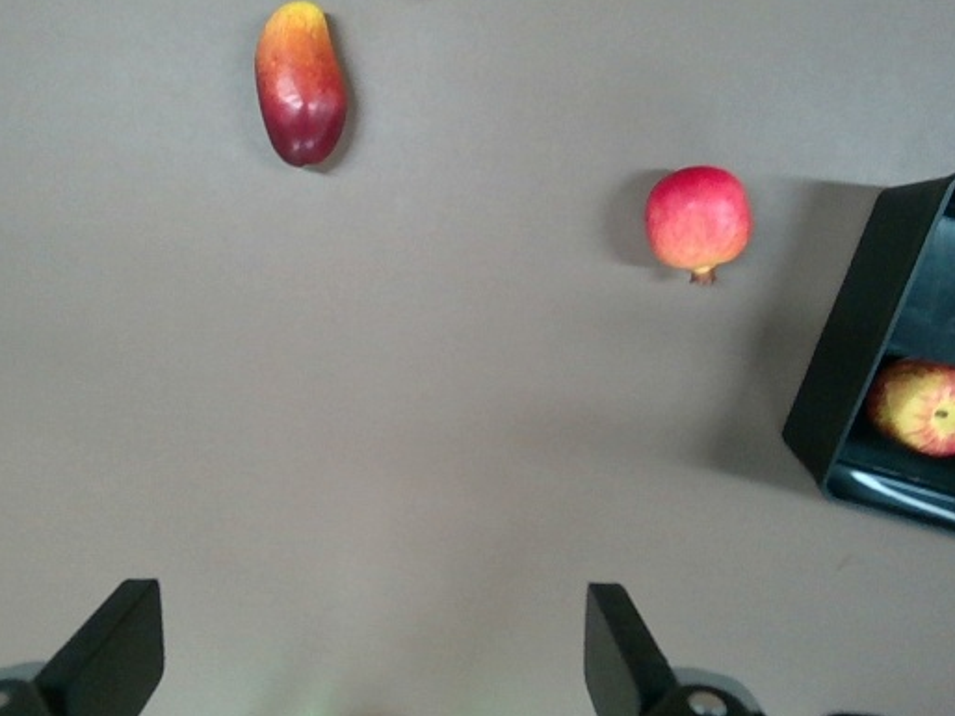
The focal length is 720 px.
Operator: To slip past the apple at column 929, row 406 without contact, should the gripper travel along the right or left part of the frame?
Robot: left
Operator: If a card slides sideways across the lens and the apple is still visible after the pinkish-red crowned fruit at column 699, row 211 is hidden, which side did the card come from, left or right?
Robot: left
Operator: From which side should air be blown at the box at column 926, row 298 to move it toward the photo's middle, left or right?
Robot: right
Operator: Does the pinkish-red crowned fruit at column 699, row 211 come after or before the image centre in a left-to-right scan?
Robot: after
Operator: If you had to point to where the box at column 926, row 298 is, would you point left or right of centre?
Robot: right
